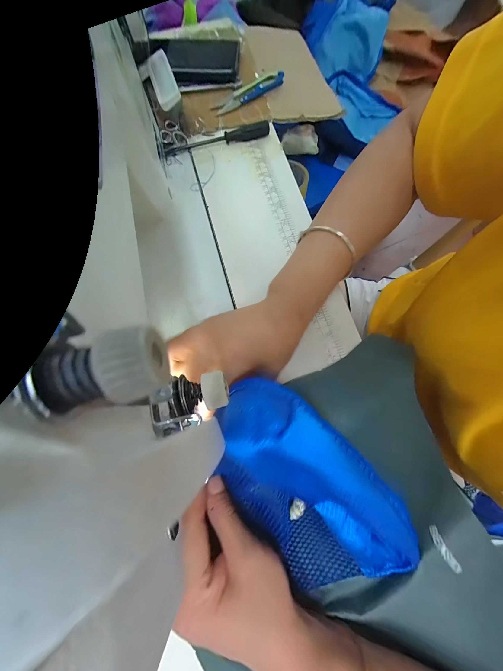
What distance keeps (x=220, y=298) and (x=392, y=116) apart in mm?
716

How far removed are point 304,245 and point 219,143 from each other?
216 mm

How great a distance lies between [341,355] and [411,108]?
861mm

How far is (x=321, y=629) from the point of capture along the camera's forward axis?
0.545 feet

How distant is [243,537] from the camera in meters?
0.168

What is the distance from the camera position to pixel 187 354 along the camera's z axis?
18.8 centimetres

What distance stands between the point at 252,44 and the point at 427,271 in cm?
51.1

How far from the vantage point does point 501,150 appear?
0.514 feet

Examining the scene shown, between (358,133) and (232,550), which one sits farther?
(358,133)

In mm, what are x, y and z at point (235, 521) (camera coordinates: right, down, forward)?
(-11, 135, 174)

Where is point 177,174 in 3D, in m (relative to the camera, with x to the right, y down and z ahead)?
(-0.098, -0.214, 0.318)

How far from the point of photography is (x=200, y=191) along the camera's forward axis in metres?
0.311

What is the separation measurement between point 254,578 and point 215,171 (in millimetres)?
407

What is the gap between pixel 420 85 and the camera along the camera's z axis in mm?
634

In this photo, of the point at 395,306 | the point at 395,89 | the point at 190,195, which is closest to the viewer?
the point at 190,195

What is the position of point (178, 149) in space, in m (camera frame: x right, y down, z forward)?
(-0.099, -0.252, 0.323)

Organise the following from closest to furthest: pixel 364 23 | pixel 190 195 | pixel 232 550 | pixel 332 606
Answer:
pixel 232 550 < pixel 332 606 < pixel 190 195 < pixel 364 23

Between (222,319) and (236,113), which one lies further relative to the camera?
(236,113)

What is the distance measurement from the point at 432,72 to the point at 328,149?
1.204ft

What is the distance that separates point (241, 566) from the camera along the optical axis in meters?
0.156

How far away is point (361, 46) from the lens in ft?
1.722

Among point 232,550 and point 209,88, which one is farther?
point 209,88

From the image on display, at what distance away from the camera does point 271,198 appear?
305 mm
